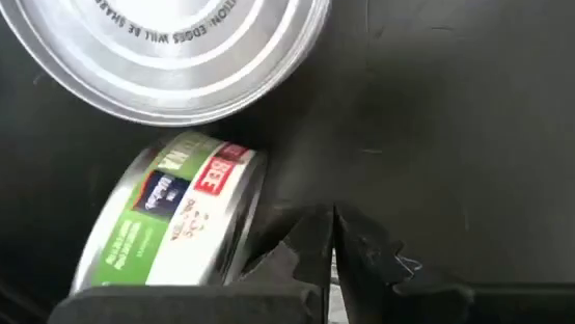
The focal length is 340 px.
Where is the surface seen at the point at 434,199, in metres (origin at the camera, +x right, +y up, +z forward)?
(0.070, -0.018, 0.158)

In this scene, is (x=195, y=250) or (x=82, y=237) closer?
(x=195, y=250)

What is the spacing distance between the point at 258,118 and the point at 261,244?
6.5cm

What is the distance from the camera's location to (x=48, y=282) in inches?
7.69

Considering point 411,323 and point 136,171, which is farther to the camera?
point 136,171

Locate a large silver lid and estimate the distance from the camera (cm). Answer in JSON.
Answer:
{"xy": [165, 28], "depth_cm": 8.3}

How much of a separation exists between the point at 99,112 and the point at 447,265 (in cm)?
18.7

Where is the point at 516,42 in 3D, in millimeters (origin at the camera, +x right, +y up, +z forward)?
(95, 50, 133)

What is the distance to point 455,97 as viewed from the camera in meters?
0.142

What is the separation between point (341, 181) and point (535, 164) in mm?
89

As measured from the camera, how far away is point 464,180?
0.154 metres

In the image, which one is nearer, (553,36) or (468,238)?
(553,36)

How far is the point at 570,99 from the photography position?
13.8 cm

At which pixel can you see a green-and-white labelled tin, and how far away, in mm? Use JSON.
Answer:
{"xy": [175, 226], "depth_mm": 102}

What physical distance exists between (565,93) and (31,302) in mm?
286

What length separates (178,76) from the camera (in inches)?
3.38

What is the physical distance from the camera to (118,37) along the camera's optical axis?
85mm

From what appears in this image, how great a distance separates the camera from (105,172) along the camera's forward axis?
0.170 m

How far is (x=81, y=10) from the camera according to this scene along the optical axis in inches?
3.28
